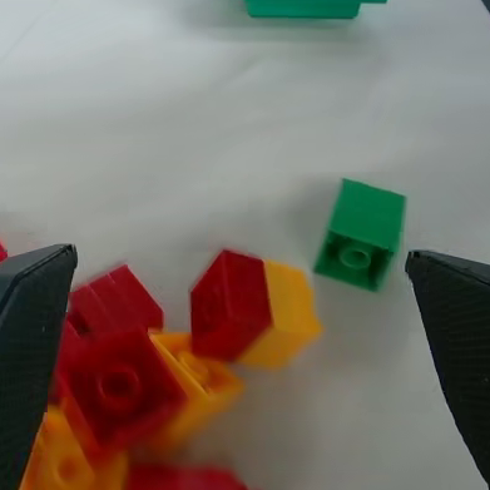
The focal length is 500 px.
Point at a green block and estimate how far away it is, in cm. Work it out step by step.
Pixel: (365, 228)
Opposite edges: (328, 223), (397, 246)
Apparent span = √((397 − 328)² + (246 − 223)²) = 73 px
True span ≈ 2.9 cm
Depth = focal length × true span ÷ apparent span = 500 × 2.9 ÷ 73 = 19.9 cm
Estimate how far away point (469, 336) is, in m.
0.081
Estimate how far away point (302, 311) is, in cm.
17.2
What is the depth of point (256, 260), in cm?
17.8
